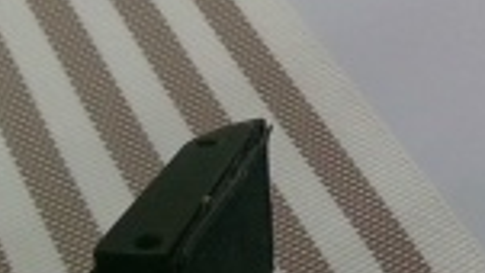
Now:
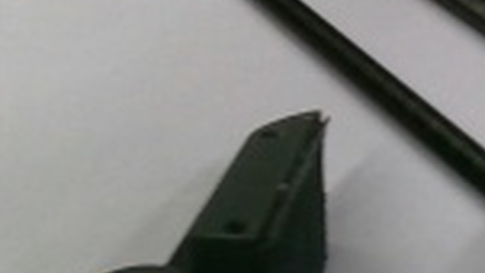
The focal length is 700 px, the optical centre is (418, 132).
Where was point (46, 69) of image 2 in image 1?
out of view
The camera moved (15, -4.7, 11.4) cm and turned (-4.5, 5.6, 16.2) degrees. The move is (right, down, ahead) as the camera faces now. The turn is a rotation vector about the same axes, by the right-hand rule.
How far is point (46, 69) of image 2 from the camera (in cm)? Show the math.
Same point in image 1: out of view, so can't triangulate
Depth ≈ 12.4 cm
